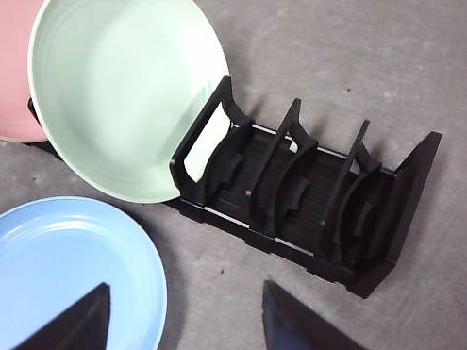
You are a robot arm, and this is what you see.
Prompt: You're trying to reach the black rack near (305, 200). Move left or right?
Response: right

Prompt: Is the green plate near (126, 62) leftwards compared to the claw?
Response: yep

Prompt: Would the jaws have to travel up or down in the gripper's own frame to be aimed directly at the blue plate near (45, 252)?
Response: down

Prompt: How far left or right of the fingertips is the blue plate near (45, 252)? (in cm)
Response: 12.7cm left

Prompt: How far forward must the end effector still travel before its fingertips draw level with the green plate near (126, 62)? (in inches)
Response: about 11.6in

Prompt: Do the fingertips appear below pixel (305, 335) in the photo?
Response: nope

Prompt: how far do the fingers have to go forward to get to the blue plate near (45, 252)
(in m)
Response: about 0.240m

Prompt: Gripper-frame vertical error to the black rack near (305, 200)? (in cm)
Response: 7.4cm down

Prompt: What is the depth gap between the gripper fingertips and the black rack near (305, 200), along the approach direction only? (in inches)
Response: about 10.1in

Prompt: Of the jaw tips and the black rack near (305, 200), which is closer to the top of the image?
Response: the black rack near (305, 200)

